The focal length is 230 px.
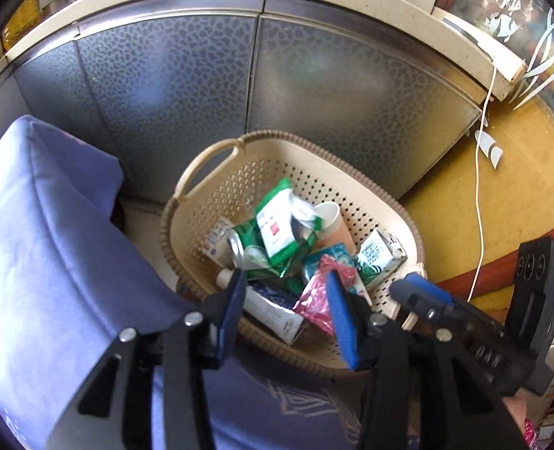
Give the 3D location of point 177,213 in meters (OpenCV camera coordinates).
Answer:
(-0.108, -0.012, 0.229)

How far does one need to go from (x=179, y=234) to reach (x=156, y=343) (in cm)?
17.8

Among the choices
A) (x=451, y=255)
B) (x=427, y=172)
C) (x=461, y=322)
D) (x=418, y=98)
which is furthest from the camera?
(x=427, y=172)

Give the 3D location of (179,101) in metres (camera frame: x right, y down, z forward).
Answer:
(-0.178, -0.222, 0.339)

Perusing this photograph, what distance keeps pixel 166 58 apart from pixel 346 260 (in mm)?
406

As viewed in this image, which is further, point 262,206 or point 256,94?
point 256,94

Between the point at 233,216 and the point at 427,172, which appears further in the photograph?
the point at 427,172

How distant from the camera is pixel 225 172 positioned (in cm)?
28.4

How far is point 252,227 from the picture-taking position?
276 millimetres

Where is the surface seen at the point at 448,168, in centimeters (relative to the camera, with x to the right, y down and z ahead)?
(34.4, -11.4, 35.4)

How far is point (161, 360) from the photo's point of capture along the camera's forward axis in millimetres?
67

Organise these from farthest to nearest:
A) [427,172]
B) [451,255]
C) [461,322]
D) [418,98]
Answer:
[427,172] > [451,255] > [418,98] > [461,322]

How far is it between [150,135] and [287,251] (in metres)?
0.414

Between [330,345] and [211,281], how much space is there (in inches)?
6.59

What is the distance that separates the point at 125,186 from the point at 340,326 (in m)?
0.820

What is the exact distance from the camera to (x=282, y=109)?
33.7 cm

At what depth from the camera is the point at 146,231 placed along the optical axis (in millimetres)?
772

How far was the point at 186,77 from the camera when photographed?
0.963ft

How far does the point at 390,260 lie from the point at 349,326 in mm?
203

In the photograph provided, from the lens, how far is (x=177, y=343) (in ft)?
0.212

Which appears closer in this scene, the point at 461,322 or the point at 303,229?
the point at 461,322

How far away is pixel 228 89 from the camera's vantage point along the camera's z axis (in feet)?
1.028

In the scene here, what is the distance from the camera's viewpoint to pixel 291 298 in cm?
26.2
